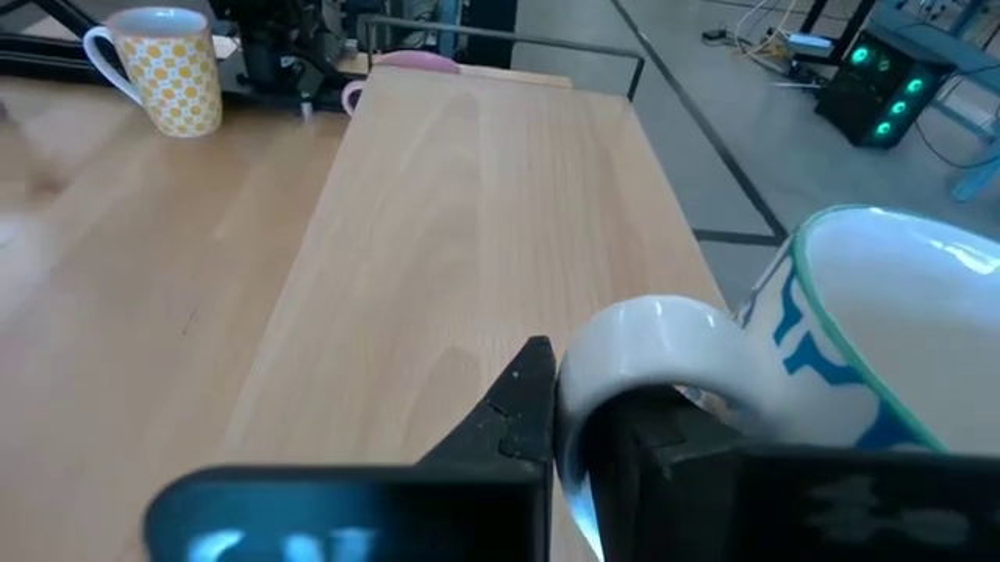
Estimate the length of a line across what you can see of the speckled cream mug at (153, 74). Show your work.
Real size ≈ 10.9 cm
Edges: (111, 81), (216, 64)
Apparent size = √((216 − 111)² + (81 − 64)²) = 106 px
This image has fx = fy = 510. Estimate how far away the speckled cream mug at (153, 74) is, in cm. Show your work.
Depth = focal length × real size / apparent size = 510 × 10.9 / 106 = 52.4 cm
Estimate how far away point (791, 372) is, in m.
0.09
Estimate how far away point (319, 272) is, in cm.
22.3
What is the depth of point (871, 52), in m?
2.79
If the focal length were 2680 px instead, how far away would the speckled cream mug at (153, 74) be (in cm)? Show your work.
Depth = focal length × real size / apparent size = 2680 × 10.9 / 106 = 275.6 cm
